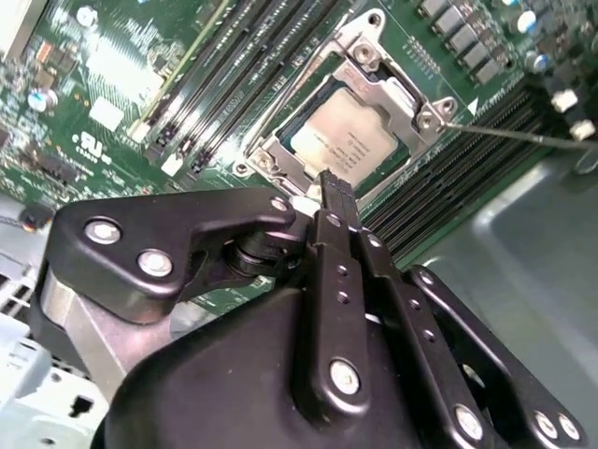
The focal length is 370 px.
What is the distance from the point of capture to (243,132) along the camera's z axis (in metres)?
0.18

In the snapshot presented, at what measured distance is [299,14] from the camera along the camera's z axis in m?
0.16

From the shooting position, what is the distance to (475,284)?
0.19m

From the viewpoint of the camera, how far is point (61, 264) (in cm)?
6.9

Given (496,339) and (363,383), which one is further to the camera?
(496,339)

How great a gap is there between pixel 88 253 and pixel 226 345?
3.0 cm

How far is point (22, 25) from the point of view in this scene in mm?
149

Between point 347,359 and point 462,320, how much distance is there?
56 mm

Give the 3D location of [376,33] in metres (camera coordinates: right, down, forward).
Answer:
(0.035, -0.084, 0.163)

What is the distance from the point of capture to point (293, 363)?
0.07 m

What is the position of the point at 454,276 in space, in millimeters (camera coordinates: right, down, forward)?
(86, 30, 203)

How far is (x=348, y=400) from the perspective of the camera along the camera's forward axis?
0.06 meters

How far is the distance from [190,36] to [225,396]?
0.506 ft

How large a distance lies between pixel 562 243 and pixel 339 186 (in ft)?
0.36

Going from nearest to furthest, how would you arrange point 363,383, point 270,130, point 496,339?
1. point 363,383
2. point 496,339
3. point 270,130

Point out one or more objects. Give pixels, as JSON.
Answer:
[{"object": "thin silvery wire lever", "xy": [514, 133]}]

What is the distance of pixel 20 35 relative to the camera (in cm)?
15.1

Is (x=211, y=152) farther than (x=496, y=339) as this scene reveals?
Yes
